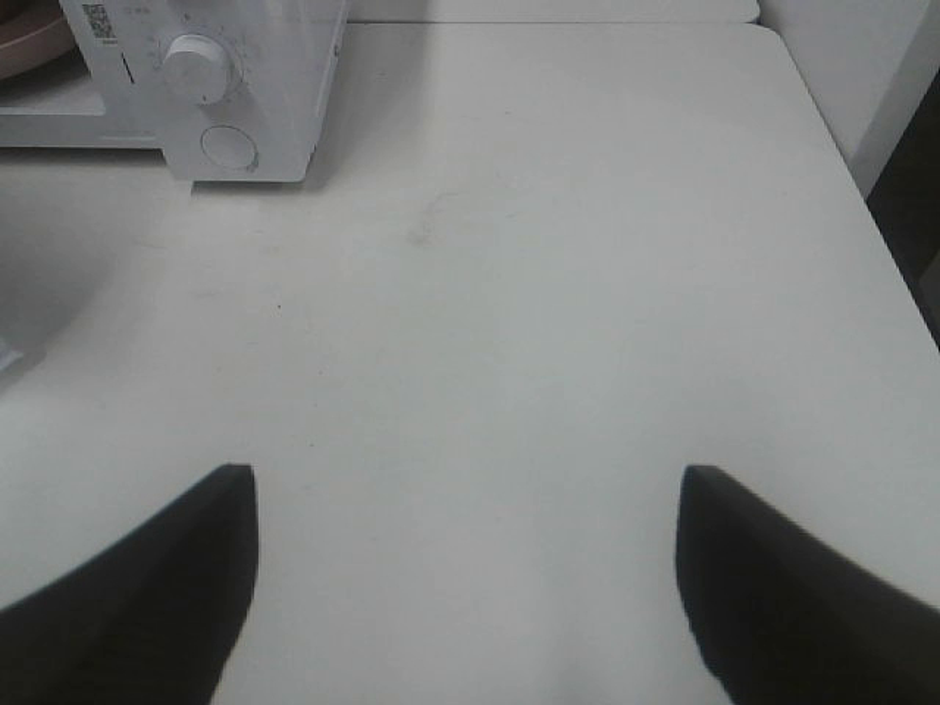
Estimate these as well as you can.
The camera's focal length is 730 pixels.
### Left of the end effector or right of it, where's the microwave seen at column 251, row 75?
In this image, the microwave seen at column 251, row 75 sits on the gripper's left.

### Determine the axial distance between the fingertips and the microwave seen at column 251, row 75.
Looking down the gripper's axis, the fingertips are behind the microwave seen at column 251, row 75 by 376 mm.

